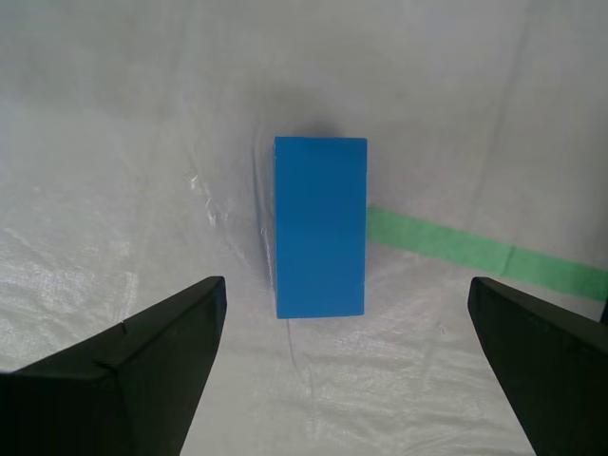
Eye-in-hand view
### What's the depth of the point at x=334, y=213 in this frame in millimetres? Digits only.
159

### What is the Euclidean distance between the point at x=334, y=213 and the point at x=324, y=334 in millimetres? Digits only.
75

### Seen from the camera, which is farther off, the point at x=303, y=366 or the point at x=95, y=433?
point at x=303, y=366

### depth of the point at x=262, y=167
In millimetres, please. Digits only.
187

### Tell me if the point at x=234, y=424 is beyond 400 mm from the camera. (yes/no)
No

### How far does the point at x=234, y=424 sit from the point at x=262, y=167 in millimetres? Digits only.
138

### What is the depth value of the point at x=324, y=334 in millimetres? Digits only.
200

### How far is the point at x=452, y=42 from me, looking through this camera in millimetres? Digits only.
190

